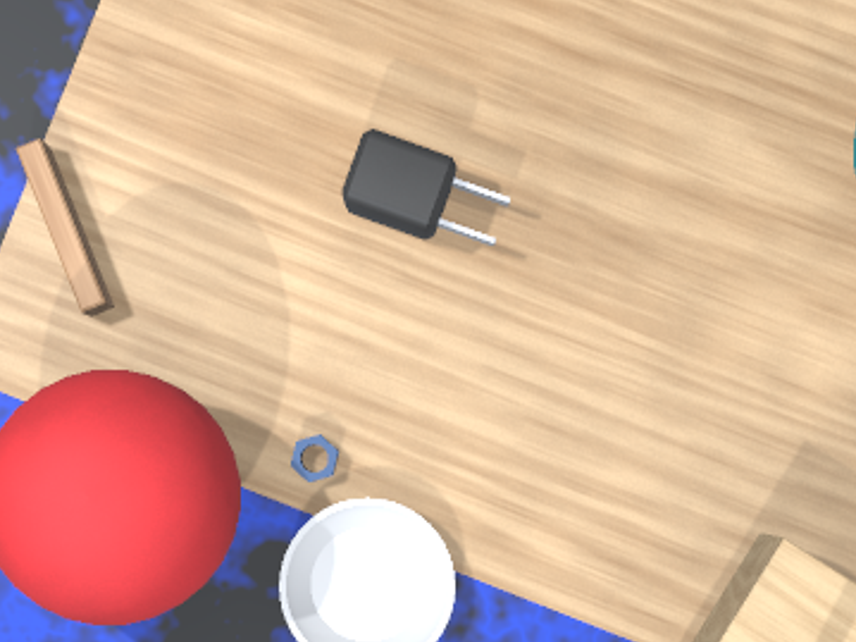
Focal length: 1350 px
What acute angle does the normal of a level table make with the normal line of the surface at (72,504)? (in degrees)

Around 6 degrees.

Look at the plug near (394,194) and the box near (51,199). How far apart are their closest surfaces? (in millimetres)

Around 76 mm.

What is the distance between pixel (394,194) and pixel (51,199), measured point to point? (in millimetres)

Around 102 mm.

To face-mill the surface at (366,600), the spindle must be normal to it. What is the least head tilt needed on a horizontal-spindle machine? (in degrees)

Around 90 degrees.

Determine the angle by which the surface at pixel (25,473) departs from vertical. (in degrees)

Around 61 degrees.

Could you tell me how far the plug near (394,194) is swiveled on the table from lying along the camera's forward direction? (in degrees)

Around 75 degrees.

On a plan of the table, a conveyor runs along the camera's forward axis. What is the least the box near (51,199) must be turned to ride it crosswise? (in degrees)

Around 68 degrees.

